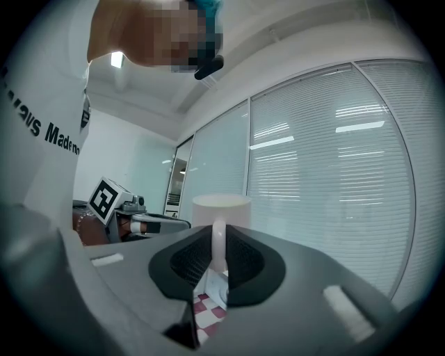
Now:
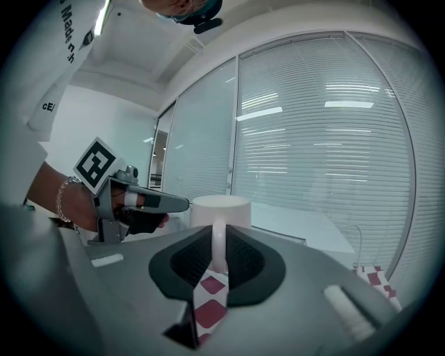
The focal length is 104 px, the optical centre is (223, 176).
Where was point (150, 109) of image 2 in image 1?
[169, 139]
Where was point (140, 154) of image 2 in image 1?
[158, 181]
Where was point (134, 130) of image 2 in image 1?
[154, 158]
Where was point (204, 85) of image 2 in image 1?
[220, 126]
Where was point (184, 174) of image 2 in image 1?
hidden
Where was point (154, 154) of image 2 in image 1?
[171, 181]
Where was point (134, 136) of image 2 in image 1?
[154, 163]
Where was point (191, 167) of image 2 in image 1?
hidden
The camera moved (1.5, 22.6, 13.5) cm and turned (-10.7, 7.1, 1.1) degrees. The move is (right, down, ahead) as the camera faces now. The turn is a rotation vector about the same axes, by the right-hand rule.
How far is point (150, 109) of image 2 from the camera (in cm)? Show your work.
Match in image 1: (169, 139)
Lens distortion: too large to triangulate
Depth by eye: about 209.6 cm
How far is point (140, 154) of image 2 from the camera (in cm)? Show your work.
Match in image 1: (158, 181)
Lens distortion: too large to triangulate
Depth by eye: about 203.5 cm
